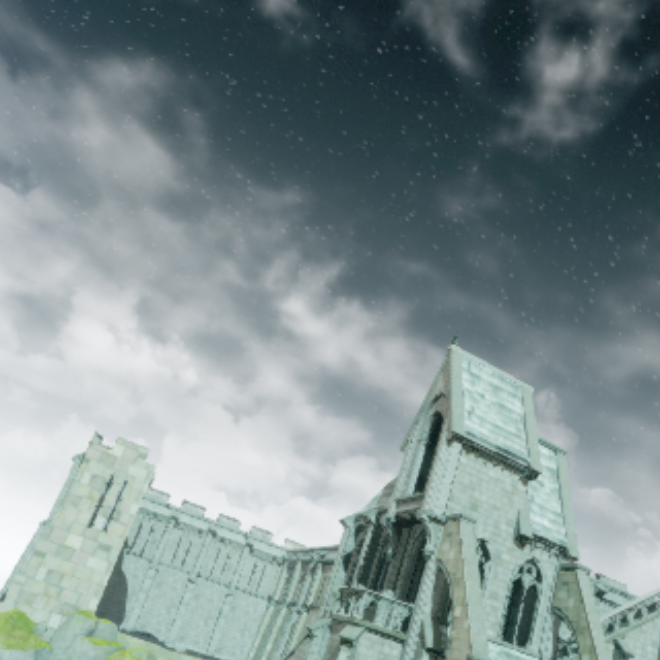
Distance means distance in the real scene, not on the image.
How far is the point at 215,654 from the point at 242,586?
6.43 meters

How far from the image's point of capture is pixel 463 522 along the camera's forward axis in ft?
91.9

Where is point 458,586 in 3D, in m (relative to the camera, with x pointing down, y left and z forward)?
(10.94, -5.38, 25.61)

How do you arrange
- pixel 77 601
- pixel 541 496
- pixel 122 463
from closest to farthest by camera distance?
pixel 541 496, pixel 77 601, pixel 122 463

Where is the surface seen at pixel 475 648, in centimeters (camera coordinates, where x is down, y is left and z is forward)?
(1222, -549, 2280)

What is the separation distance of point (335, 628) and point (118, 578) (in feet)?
113

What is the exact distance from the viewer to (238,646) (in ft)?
187

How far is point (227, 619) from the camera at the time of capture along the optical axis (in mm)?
57823

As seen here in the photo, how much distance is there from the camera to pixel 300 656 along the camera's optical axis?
3088 centimetres

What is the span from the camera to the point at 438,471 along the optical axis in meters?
30.0

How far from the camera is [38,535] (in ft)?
158

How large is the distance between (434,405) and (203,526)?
34429 millimetres

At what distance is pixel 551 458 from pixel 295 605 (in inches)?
1168

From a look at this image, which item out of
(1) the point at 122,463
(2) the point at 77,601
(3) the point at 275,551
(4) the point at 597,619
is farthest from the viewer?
(3) the point at 275,551

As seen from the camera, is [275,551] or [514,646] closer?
[514,646]

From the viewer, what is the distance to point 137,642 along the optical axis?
172 feet

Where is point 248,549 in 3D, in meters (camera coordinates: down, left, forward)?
(21.61, 7.61, 60.58)

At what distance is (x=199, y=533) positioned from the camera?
59.9 metres

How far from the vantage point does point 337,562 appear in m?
37.4

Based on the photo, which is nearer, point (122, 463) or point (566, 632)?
point (566, 632)

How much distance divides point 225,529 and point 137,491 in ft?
52.6

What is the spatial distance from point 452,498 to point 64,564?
2823cm

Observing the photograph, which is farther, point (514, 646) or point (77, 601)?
point (77, 601)
